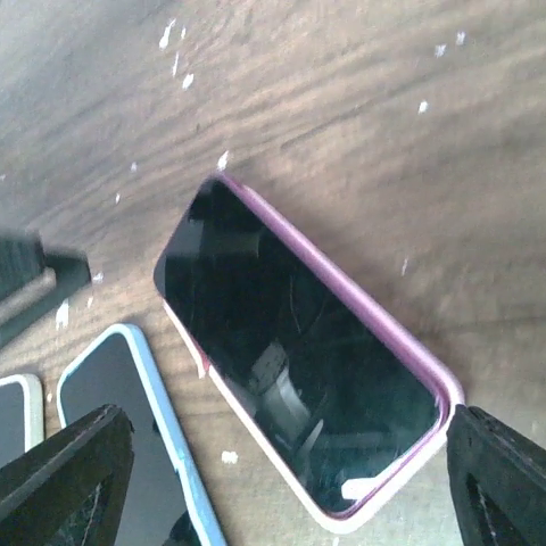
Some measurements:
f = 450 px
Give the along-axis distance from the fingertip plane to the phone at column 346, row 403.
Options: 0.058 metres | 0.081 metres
0.058 metres
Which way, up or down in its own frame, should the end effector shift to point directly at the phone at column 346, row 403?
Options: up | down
down
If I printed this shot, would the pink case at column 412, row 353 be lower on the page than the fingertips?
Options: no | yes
no
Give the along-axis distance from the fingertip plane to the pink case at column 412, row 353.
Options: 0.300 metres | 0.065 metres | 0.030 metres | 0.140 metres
0.065 metres
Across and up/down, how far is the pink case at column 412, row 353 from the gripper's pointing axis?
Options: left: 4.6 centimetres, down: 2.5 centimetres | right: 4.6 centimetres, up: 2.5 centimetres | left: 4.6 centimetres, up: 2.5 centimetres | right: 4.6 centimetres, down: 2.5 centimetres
right: 4.6 centimetres, down: 2.5 centimetres
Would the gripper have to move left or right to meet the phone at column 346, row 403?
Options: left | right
right
